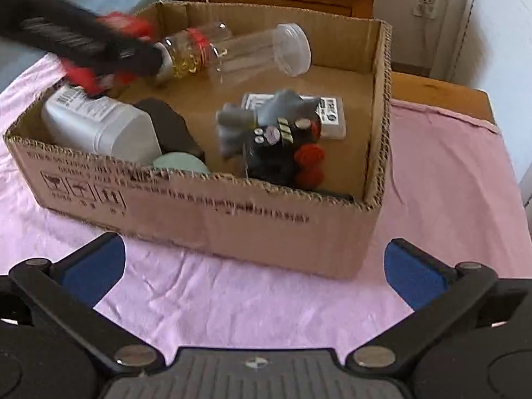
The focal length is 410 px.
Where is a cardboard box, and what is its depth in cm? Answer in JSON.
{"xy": [219, 212], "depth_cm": 22.5}
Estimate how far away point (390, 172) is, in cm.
32.1
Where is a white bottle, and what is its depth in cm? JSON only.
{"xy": [99, 127], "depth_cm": 25.0}
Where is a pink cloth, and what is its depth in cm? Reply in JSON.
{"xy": [452, 200], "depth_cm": 29.4}
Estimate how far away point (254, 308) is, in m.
0.23
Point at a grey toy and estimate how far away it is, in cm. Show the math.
Location: (235, 122)
Opposite edges: (216, 137), (299, 96)
Span in the image = √((299 - 216)² + (137 - 96)²) = 93 px
True span ≈ 6.3 cm
Depth = focal length · true span / span in the image = 410 · 6.3 / 93 = 27.8 cm
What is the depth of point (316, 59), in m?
0.41
